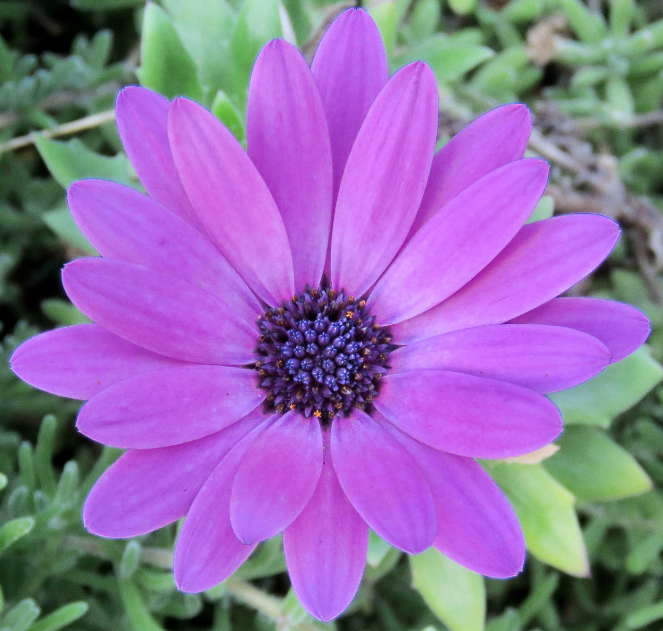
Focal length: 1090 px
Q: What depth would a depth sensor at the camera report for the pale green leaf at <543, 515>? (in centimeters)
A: 12.0cm.
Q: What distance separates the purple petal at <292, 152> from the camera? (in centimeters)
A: 10.7cm.
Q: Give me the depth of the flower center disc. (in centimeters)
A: 12.2cm.
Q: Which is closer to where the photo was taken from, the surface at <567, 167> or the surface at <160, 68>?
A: The surface at <160, 68>.
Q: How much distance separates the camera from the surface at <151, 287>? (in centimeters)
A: 10.1cm.
